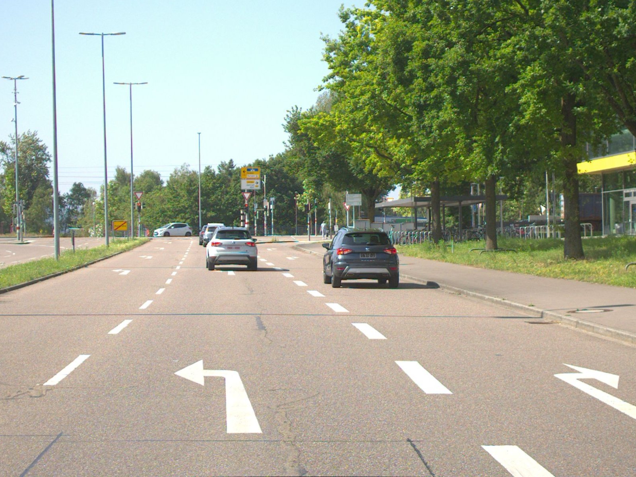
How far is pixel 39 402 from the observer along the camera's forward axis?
37.7 ft

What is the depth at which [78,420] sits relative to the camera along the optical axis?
34.0 ft

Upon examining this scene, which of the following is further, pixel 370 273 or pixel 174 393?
pixel 370 273

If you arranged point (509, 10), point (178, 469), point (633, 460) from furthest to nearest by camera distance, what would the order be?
point (509, 10) > point (633, 460) > point (178, 469)

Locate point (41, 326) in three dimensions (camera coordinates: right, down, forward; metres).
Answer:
(-3.97, 1.26, 19.52)

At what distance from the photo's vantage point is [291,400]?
1173 centimetres

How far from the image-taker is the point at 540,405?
38.1ft

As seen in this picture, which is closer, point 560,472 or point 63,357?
point 560,472

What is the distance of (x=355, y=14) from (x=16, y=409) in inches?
2290

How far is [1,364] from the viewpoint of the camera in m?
14.5

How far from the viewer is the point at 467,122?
46.6m

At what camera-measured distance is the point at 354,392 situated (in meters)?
12.2

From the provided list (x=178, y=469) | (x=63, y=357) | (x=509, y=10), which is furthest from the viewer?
(x=509, y=10)

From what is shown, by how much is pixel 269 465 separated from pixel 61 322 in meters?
12.5

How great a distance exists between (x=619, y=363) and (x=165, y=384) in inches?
215

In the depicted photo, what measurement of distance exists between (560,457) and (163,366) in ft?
20.9

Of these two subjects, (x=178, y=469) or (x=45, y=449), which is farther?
(x=45, y=449)

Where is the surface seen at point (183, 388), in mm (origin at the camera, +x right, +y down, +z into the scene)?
(-1221, 1359, 12365)

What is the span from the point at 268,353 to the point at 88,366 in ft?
7.70

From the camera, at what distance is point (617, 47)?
3630cm

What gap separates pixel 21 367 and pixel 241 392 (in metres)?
3.27

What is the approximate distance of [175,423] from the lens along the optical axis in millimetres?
10293

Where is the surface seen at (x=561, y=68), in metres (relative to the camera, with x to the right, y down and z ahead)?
(7.26, -5.05, 40.71)
